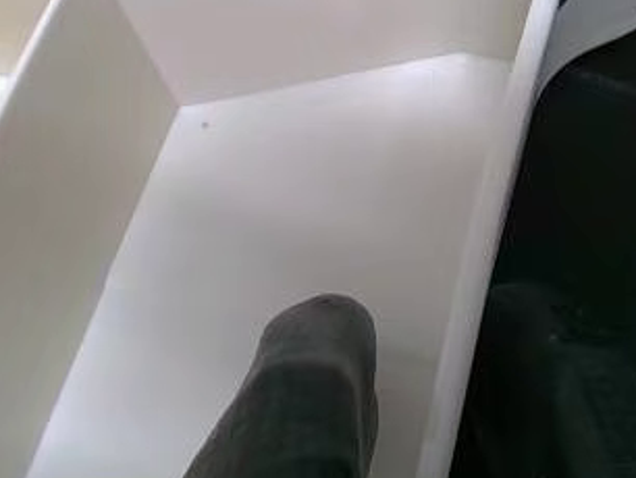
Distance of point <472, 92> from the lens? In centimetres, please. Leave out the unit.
13.3
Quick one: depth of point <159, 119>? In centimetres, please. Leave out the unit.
14.5
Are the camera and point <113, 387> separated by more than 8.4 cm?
yes
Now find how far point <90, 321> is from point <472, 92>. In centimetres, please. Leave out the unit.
6.8
